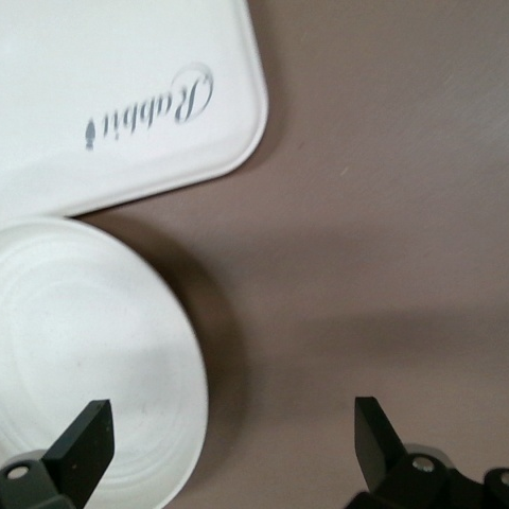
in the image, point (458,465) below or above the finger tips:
Below
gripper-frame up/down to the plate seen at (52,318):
Up 0.7 centimeters
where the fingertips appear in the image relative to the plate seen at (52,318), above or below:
Below
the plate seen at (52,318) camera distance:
26.6 centimeters
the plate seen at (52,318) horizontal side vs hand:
Left
